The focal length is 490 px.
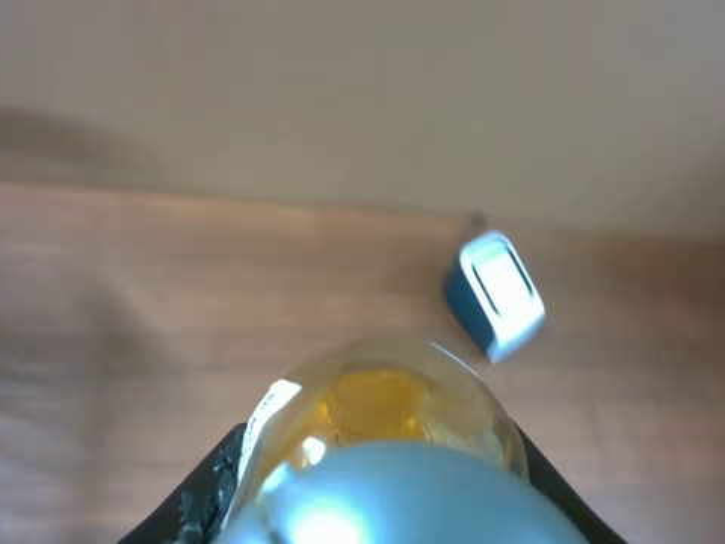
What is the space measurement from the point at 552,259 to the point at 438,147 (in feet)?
0.848

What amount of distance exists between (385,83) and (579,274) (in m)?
0.410

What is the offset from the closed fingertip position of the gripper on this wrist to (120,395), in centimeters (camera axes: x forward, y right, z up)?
(38.4, -23.7, -8.6)

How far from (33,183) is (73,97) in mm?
149

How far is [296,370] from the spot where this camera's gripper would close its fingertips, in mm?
451

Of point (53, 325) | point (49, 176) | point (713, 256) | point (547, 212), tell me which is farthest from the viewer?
point (713, 256)

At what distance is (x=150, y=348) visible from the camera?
1.679 feet

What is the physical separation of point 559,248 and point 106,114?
62.7cm

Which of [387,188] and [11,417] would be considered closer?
[11,417]

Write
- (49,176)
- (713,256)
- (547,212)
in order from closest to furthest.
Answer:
(49,176)
(547,212)
(713,256)

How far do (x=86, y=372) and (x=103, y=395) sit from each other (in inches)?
1.18

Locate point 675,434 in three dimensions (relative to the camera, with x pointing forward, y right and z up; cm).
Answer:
(59.8, 39.3, -20.3)

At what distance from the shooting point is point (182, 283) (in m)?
0.564

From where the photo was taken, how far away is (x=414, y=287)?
63.5cm

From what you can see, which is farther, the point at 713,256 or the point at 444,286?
the point at 713,256

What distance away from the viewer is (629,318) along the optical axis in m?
0.692

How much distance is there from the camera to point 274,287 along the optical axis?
0.588 metres

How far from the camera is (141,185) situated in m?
0.618

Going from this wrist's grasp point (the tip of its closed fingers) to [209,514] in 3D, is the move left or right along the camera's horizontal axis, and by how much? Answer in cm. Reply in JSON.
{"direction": "left", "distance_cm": 2.2}

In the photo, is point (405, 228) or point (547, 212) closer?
point (405, 228)

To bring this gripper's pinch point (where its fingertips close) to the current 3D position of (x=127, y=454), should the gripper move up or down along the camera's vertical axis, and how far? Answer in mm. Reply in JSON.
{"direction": "down", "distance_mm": 133}

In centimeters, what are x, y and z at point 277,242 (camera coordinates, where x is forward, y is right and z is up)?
(62.6, -10.8, 3.7)

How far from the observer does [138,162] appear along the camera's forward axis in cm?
58.6

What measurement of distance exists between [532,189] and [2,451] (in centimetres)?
67.6

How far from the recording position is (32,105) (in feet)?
1.663

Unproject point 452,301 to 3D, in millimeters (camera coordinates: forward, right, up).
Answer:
(617, 114, -37)

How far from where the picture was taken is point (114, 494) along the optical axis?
0.430 metres
